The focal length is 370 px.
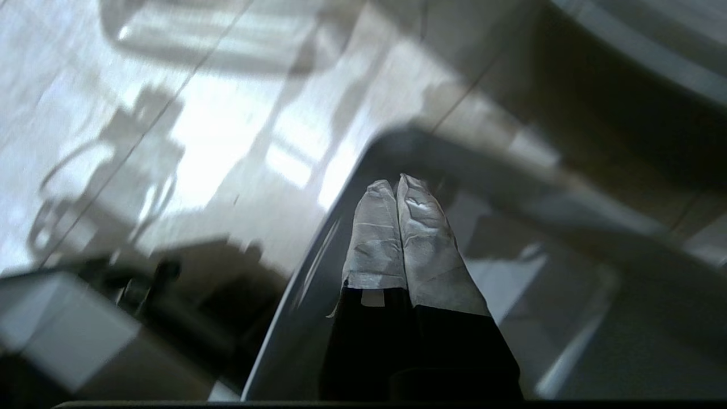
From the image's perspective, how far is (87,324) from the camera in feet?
1.082

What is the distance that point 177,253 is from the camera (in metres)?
0.594

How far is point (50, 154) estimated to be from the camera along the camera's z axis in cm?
61.8

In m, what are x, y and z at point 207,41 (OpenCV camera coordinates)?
(-0.251, -0.261, 0.583)

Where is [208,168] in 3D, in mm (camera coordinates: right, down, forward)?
(-249, -59, 587)

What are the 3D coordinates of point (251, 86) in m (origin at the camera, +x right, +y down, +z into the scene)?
(-0.177, -0.186, 0.576)

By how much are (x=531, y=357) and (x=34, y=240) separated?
83.0 cm

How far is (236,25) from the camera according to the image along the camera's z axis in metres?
0.576

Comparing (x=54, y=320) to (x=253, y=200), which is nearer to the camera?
(x=54, y=320)

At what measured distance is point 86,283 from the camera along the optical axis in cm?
35.0

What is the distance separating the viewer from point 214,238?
1.927 feet

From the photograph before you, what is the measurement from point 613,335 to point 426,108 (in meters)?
0.398

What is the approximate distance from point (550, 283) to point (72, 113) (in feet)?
2.647

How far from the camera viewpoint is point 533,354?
530mm

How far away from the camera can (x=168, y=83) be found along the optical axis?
0.591 metres

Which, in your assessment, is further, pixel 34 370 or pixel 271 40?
pixel 271 40

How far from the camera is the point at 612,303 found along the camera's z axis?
19.71 inches

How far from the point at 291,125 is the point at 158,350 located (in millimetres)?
357

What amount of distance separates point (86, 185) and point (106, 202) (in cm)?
4.7

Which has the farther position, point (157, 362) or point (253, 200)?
point (253, 200)

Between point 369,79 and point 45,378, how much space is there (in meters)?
0.509
